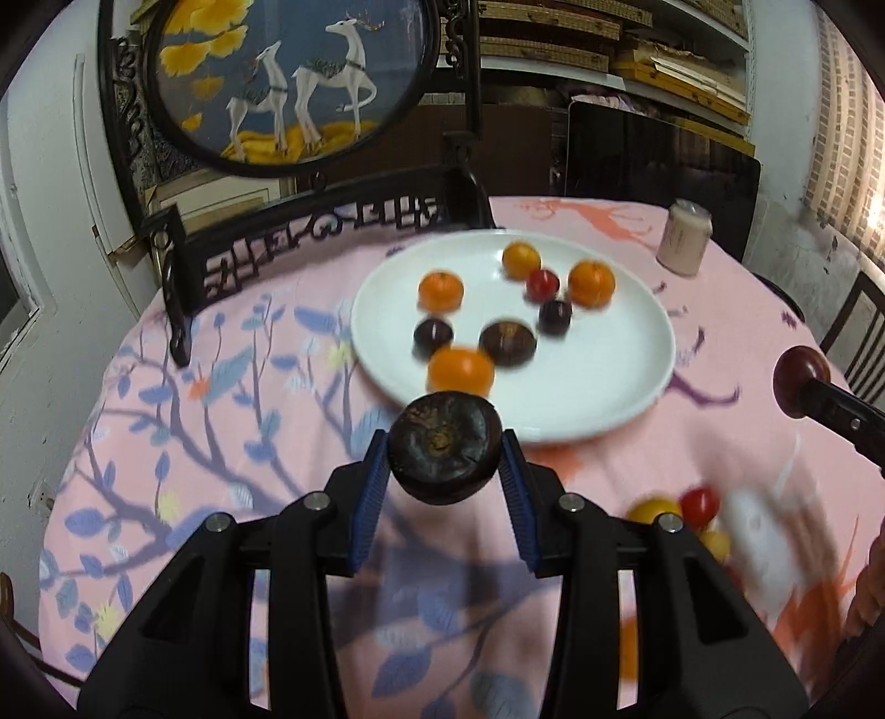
required jaw opening for the dark brown fruit at (443, 443):
37 millimeters
the yellow fruit at (646, 510)-the white plate closer to camera:
the yellow fruit
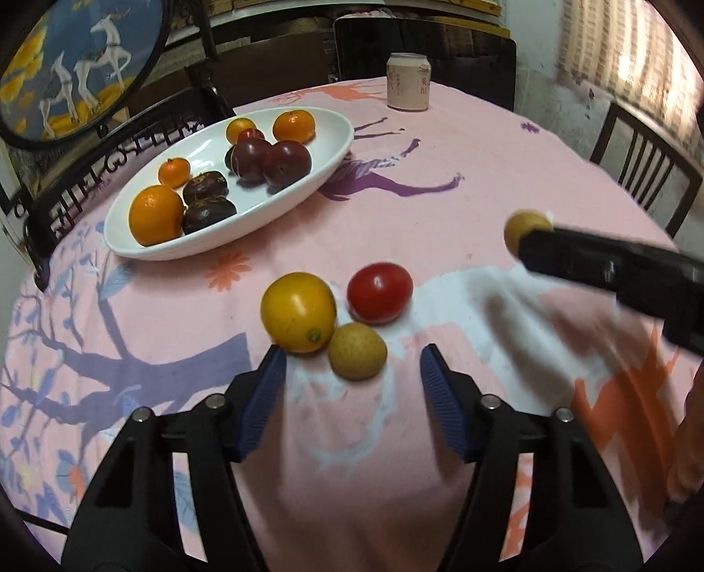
required jaw opening for the red tomato at (379, 291):
32 millimeters
the white oval plate-the yellow-orange round fruit at (157, 207) closer to camera:
the yellow-orange round fruit
